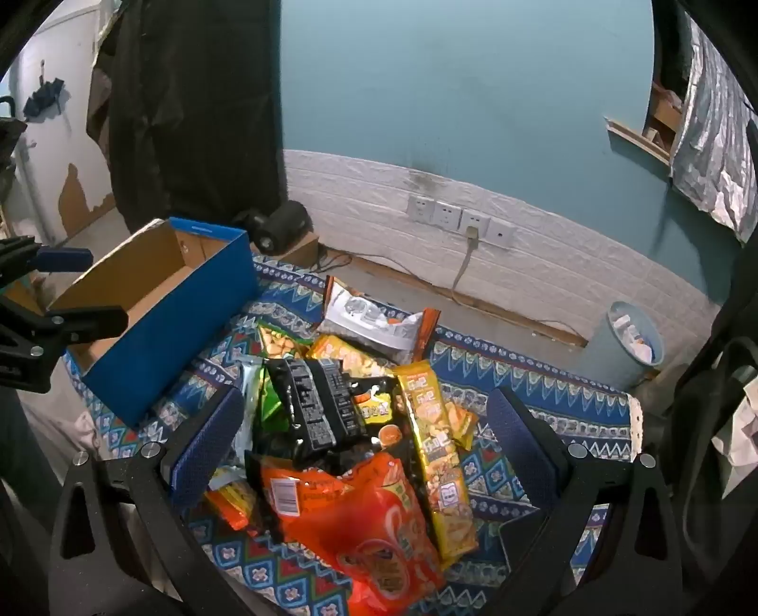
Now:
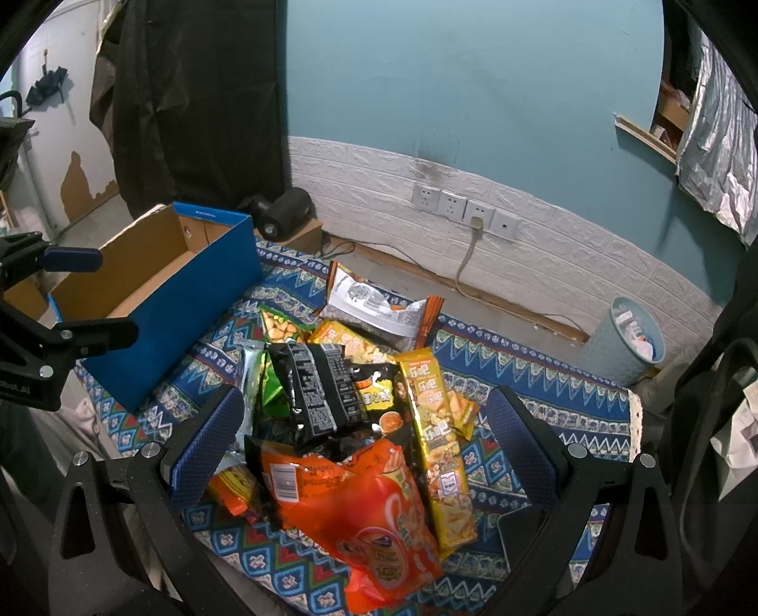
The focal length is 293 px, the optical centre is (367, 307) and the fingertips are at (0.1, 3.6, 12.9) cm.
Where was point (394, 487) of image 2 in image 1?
[394, 500]
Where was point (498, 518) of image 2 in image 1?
[499, 526]
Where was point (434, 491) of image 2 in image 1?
[434, 502]
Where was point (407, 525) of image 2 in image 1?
[408, 536]
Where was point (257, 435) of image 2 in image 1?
[256, 451]
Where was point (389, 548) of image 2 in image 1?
[390, 559]
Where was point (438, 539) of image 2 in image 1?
[439, 550]
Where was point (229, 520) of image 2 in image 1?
[230, 534]
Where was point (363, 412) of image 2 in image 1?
[362, 425]
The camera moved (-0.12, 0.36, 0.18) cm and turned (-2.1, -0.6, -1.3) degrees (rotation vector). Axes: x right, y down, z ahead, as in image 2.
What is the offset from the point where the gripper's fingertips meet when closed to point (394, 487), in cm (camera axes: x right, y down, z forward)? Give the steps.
Match in image 1: (394, 500)
Lens distortion: too large to triangulate
Estimated depth ≈ 18.4 cm
Right of the camera ≈ 2.0 cm
Down from the camera ≈ 13.2 cm
Offset = (right, down, depth) − fingertips = (2.0, 13.2, 18.4) − (0.1, 3.6, 12.9) = (1.9, 9.6, 5.5) cm
Between the fingers? no
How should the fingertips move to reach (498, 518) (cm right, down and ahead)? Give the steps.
Match in image 1: (499, 526)
Lens distortion: too large to triangulate
Estimated depth ≈ 22.9 cm
Right of the camera ≈ 14.1 cm
Down from the camera ≈ 22.6 cm
Offset = (right, down, depth) − fingertips = (14.1, 22.6, 22.9) − (0.1, 3.6, 12.9) = (14.0, 19.0, 10.0) cm
Between the fingers? no
